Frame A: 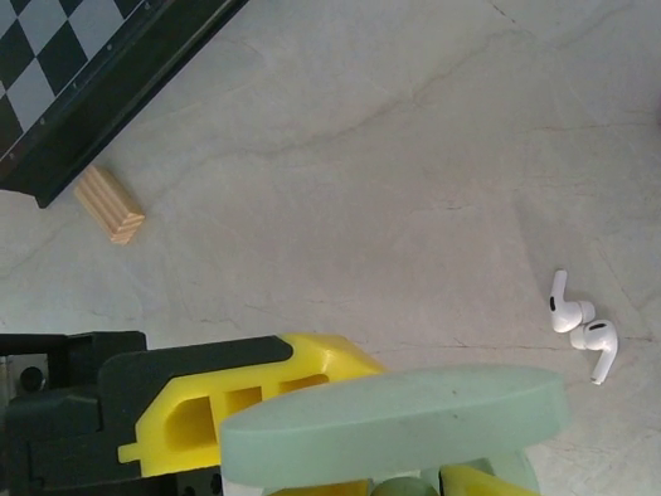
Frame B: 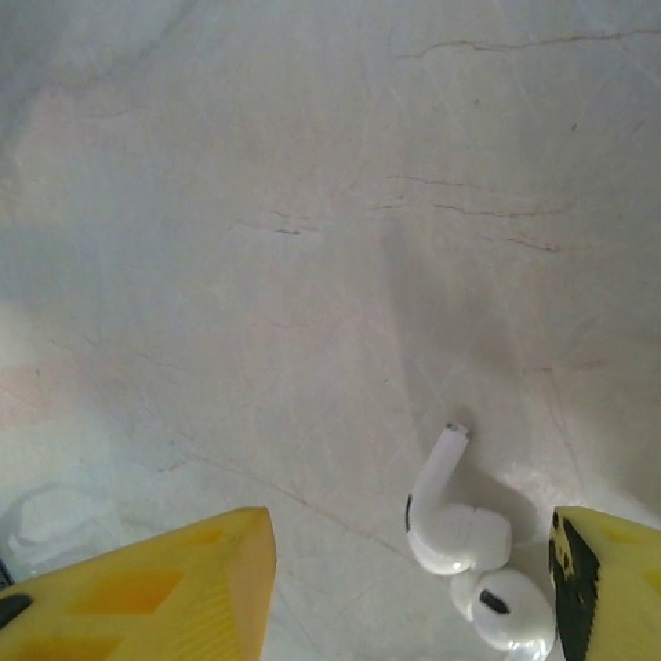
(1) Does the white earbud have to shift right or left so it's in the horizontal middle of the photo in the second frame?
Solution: left
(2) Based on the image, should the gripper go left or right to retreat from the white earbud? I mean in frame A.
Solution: left
